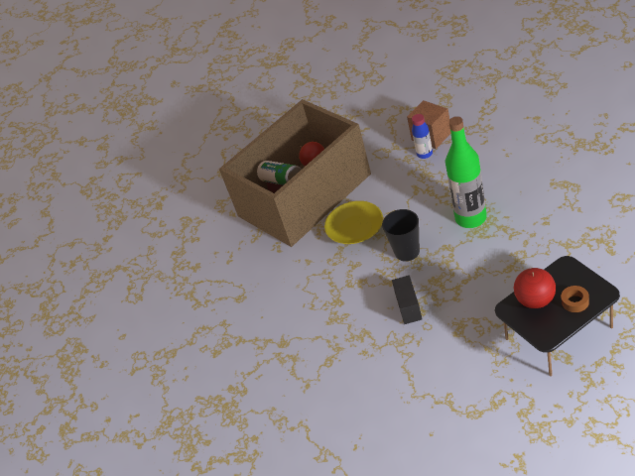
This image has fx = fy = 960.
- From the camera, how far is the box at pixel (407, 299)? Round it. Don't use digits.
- two hundred nine centimetres
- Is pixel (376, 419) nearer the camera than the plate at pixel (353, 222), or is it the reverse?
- pixel (376, 419)
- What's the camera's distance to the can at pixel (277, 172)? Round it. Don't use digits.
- two hundred thirty-three centimetres
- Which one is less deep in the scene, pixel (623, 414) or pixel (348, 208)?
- pixel (623, 414)
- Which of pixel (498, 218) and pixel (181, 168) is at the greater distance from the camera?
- pixel (181, 168)
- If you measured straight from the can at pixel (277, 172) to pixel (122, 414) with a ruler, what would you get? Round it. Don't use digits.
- sixty-eight centimetres
